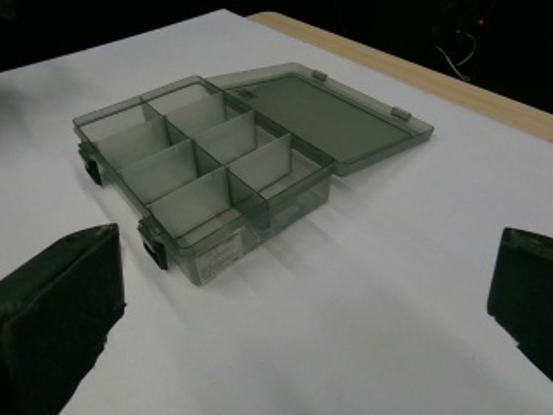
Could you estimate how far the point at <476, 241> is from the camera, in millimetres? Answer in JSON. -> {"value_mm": 271}
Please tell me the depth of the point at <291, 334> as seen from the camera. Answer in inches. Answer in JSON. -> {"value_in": 9}
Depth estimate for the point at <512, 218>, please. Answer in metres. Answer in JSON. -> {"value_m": 0.28}
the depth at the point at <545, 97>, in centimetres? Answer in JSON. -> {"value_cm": 127}
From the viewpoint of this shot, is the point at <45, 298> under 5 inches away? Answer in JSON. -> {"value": true}
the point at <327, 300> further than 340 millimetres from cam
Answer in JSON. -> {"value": false}
